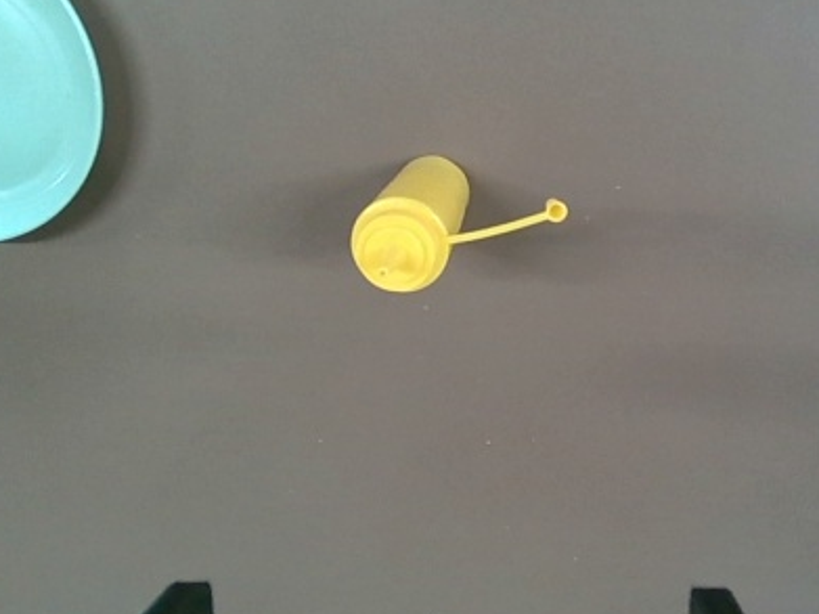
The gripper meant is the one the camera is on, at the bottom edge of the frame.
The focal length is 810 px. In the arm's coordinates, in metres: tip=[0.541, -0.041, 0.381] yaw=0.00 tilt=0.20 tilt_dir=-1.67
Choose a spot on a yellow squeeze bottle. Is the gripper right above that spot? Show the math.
Yellow squeeze bottle: pixel (407, 233)
Spot straight below the gripper: (501, 221)
Offset right in the picture ~ -0.040 m
Offset up in the picture ~ 0.024 m
Picture right, in the arm's axes = (cos(yaw), sin(yaw)) = (cos(0.00), sin(0.00)) = (1.000, 0.000)
Picture up, in the arm's axes = (-sin(yaw), cos(yaw)) = (0.000, 1.000)
Move = offset right * picture right + offset up * picture up = -0.040 * (1.000, 0.000) + 0.024 * (0.000, 1.000) = (-0.040, 0.024) m
Goal = tip + move = (0.541, -0.041) + (-0.040, 0.024) = (0.501, -0.017) m
Length of the move = sqrt((-0.040)**2 + 0.024**2) = 0.047 m
Lined up (within 0.02 m)? 0.047 >= 0.02, so no
